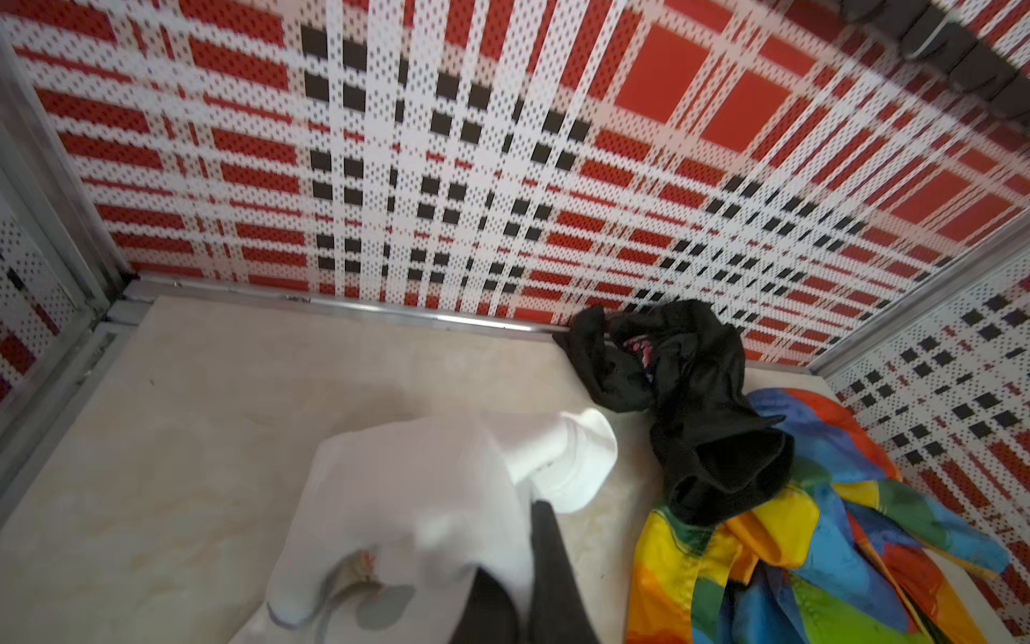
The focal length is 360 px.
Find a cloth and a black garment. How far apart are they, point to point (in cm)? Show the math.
Cloth: pixel (817, 569), depth ≈ 34.9 cm
Black garment: pixel (667, 365), depth ≈ 49.4 cm
Difference across the image ≈ 18.9 cm
Depth difference = 49.4 − 34.9 = 14.5 cm
Straight-line distance = √(difference across the image² + depth difference²) = √(18.9² + 14.5²) = 23.8 cm
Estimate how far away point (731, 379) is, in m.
0.474
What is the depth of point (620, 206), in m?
0.474
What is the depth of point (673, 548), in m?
0.388
